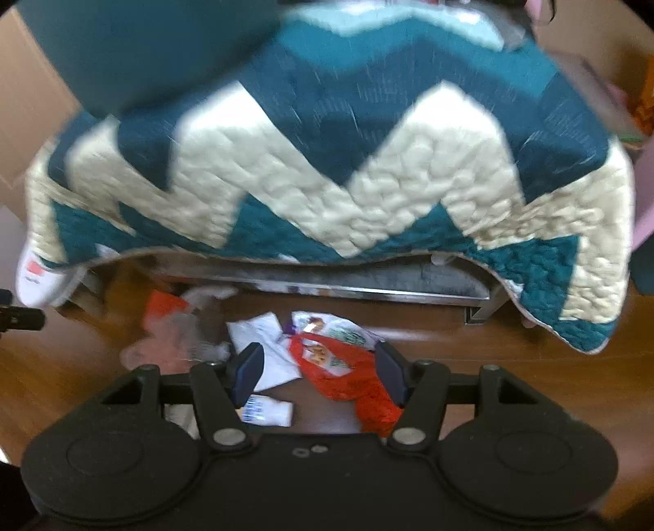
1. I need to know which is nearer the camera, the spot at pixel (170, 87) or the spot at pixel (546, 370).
The spot at pixel (170, 87)
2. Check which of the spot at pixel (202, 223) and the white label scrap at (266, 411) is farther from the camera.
The white label scrap at (266, 411)
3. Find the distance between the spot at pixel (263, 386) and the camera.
0.444 m
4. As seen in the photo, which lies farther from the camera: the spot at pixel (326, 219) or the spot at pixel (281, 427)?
The spot at pixel (281, 427)
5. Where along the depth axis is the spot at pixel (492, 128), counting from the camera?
0.148 m
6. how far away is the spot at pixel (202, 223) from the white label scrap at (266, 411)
0.291 m
